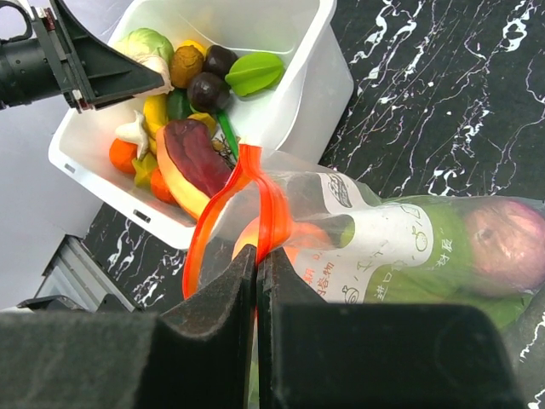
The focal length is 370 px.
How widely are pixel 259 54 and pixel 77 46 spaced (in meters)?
0.27

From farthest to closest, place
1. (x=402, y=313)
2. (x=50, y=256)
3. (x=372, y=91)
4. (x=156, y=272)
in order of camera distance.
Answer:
(x=50, y=256), (x=156, y=272), (x=372, y=91), (x=402, y=313)

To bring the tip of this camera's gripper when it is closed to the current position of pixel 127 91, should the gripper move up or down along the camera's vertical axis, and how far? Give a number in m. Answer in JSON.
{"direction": "up", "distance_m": 0.137}

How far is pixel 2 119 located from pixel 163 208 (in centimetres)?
36.8

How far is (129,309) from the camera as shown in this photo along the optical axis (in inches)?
22.95

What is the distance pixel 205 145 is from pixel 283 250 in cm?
39.1

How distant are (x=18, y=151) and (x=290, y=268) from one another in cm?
68.9

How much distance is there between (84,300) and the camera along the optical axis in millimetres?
653

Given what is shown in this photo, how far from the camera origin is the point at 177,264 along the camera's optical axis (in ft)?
1.83

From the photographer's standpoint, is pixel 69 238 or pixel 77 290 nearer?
pixel 77 290

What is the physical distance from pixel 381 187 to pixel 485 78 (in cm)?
16.4

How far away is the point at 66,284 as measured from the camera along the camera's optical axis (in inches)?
27.61

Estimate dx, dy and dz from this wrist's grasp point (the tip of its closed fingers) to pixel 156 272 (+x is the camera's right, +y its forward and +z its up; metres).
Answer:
(-0.176, 0.429, -0.087)

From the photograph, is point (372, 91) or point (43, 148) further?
point (43, 148)

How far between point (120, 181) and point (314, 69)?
0.36 metres

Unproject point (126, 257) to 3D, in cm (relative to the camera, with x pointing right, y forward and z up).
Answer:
(-24.9, 63.1, -9.1)

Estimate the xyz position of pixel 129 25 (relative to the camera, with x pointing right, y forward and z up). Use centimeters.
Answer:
(-23.6, 61.1, 29.4)

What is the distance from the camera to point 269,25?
494 mm

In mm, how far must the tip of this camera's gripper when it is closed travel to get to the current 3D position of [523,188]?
317

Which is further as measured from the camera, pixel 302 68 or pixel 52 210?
pixel 52 210

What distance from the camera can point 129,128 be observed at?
0.61 meters

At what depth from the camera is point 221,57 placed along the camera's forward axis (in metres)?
0.59

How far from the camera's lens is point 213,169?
0.46m

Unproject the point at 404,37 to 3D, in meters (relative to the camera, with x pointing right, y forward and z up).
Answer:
(0.174, 0.481, 0.220)

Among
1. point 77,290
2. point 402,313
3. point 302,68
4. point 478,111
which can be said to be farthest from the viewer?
point 77,290

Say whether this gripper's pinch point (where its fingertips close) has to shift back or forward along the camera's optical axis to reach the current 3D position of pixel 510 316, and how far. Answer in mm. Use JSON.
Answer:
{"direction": "forward", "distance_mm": 161}

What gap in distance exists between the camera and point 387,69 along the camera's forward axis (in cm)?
47.8
